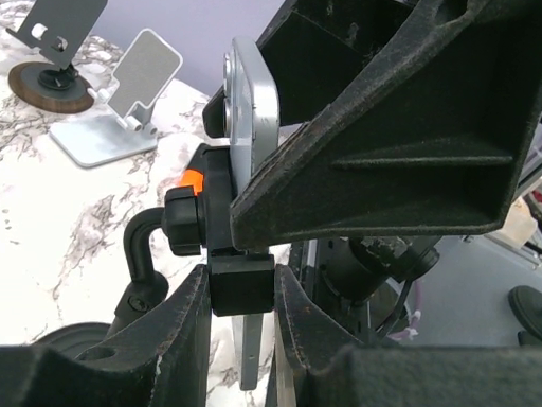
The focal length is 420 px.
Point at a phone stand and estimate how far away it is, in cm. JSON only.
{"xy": [65, 13], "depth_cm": 44.2}
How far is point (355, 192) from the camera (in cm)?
12.1
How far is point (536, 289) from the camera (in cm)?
73.4
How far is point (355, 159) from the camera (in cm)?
11.3
